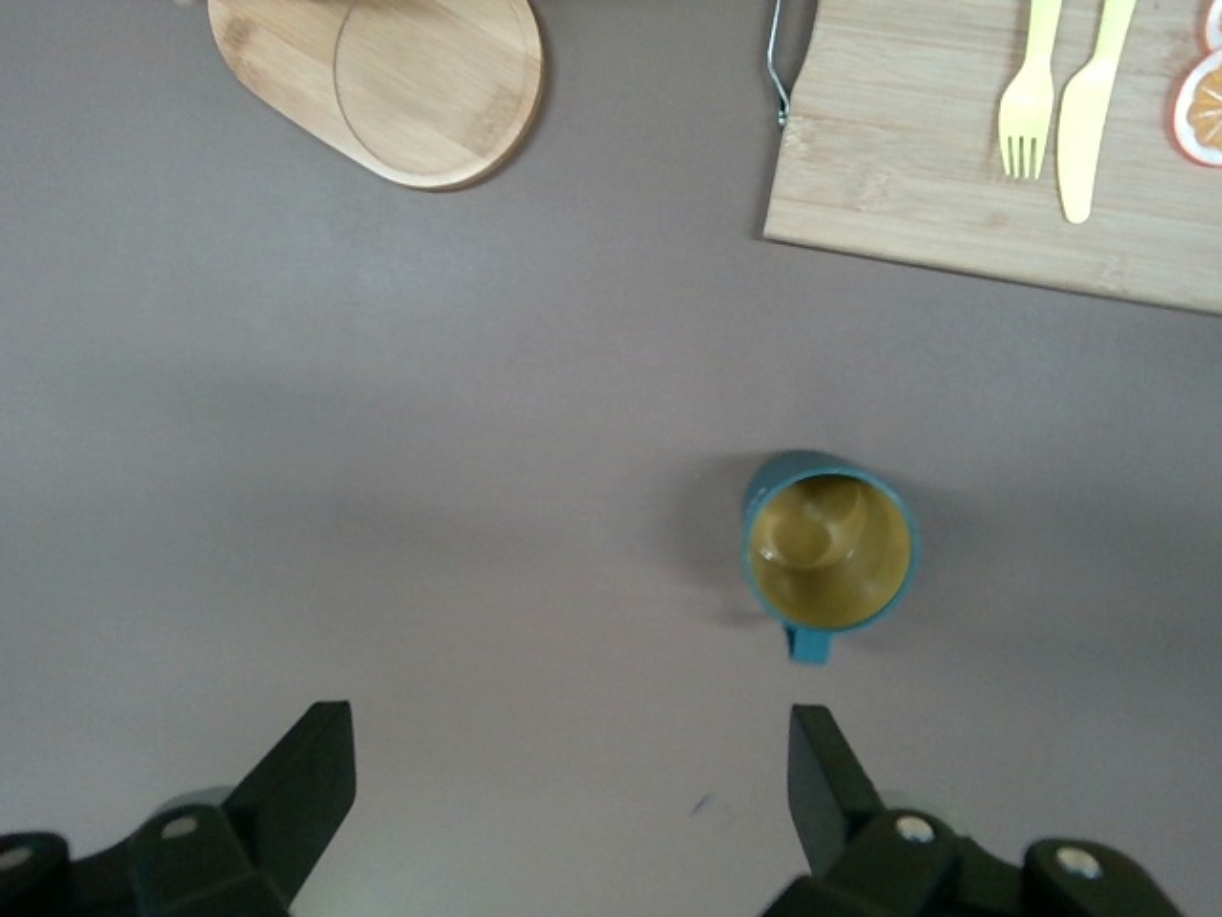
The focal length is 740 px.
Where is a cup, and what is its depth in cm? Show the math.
Location: (829, 533)
Edge pixels: (760, 470), (878, 617)
Span in pixels = √((878 − 760)² + (617 − 470)²) = 189 px
Actual span ≈ 10.4 cm
Depth = focal length × actual span ÷ span in pixels = 740 × 10.4 ÷ 189 = 40.7 cm
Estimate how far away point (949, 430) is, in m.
0.432
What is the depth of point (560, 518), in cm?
47.1
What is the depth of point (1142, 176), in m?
0.386
